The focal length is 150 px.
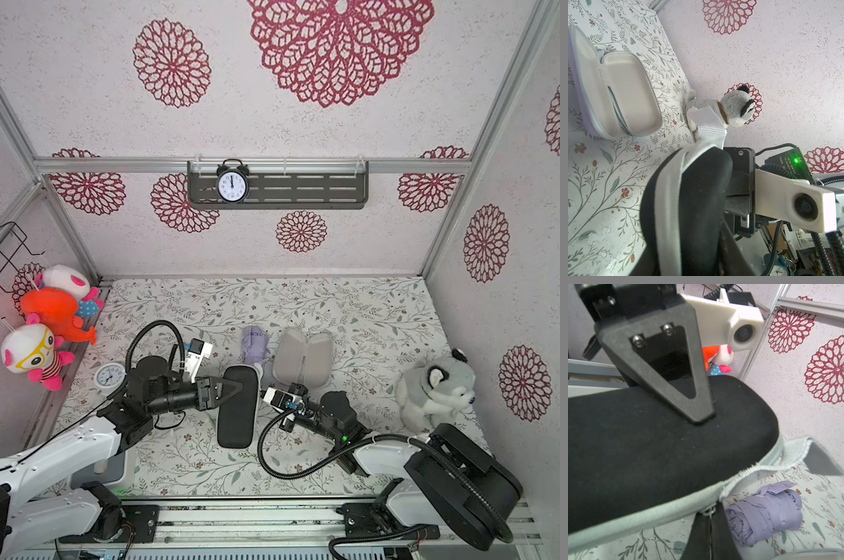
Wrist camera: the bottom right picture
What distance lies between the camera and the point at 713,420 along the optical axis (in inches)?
3.89

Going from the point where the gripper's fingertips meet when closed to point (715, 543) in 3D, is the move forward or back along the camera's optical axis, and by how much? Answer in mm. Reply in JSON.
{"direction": "back", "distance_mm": 32}

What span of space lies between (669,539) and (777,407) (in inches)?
24.65

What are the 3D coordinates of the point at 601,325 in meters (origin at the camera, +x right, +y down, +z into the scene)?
(-0.068, -0.059, 0.102)

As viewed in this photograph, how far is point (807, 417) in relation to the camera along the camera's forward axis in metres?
0.571

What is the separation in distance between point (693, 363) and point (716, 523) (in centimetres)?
9.0

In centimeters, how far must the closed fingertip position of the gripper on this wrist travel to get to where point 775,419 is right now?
6.5

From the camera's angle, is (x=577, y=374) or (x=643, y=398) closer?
(x=643, y=398)

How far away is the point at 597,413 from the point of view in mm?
94

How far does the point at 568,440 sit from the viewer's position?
8.1 cm

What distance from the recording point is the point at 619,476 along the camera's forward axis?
0.234ft

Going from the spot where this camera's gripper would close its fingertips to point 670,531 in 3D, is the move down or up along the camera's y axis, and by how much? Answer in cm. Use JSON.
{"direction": "down", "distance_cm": 9.5}

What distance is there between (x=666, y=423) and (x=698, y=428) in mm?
20

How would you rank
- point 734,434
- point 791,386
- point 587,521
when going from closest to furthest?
point 587,521 → point 734,434 → point 791,386

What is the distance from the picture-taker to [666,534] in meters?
0.217

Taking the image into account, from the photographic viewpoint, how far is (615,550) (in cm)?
18.8

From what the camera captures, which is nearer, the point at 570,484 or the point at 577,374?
the point at 570,484

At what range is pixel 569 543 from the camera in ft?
0.206

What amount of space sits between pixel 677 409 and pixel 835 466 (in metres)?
0.098

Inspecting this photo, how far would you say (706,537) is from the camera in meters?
0.067

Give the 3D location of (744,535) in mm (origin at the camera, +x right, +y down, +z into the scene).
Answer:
(56, 151, 222)

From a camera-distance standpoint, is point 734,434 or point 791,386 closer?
point 734,434

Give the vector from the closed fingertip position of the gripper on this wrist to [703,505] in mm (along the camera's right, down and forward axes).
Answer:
(-5, -11, -21)

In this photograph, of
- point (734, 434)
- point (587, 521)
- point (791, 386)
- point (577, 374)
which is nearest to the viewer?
point (587, 521)

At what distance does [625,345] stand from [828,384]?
635mm

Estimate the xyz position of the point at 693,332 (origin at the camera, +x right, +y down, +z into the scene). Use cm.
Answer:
(-0.9, -5.9, 11.0)

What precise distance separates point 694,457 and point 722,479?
17 millimetres
